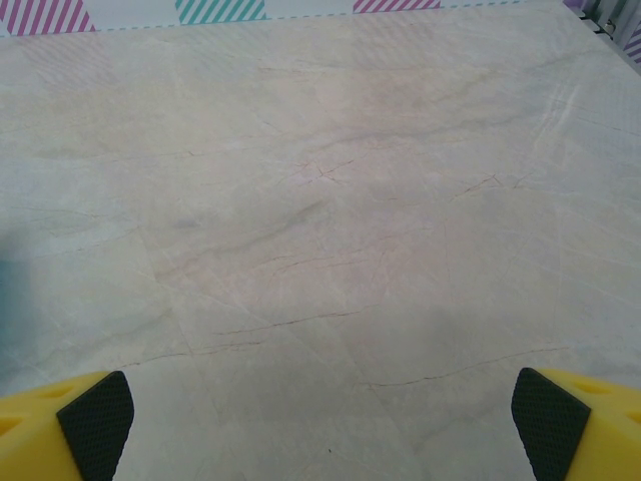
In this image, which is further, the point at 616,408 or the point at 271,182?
the point at 271,182

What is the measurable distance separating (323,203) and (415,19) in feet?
0.806

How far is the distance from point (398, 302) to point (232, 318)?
0.247 feet

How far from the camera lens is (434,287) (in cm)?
18.3

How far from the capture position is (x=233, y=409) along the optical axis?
0.153 metres

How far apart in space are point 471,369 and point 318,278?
0.252ft

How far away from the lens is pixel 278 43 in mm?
339

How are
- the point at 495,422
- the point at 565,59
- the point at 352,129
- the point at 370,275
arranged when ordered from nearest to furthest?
1. the point at 495,422
2. the point at 370,275
3. the point at 352,129
4. the point at 565,59

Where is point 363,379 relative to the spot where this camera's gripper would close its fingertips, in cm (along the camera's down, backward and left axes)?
(2.0, -6.6, -1.8)

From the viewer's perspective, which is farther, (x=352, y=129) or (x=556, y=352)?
(x=352, y=129)

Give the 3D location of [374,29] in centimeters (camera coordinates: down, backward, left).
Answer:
(-19.0, -34.9, -5.2)

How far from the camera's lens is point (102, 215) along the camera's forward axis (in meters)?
0.221

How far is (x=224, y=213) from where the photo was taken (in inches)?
8.56

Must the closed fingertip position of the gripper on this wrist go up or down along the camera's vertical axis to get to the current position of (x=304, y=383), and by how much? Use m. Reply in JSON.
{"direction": "down", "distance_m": 0.022}

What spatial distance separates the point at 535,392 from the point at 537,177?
177mm

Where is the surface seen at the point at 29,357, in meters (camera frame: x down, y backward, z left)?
(0.050, -0.170, 0.125)

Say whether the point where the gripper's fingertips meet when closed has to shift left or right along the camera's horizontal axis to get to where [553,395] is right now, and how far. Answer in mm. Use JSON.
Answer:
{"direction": "right", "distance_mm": 46}

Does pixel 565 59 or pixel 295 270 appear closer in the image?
pixel 295 270

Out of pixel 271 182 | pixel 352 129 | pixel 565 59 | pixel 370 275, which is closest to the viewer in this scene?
pixel 370 275

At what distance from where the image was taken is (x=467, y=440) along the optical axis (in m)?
0.143

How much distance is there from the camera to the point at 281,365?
163 mm

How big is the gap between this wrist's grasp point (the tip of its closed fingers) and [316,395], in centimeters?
6.7

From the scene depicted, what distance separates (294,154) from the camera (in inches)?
9.70

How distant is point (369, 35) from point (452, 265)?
245 mm

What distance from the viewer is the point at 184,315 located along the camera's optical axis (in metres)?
0.180

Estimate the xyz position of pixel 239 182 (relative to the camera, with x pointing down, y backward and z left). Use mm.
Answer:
(-35, -233, 45)

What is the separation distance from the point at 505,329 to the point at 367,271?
0.065 meters
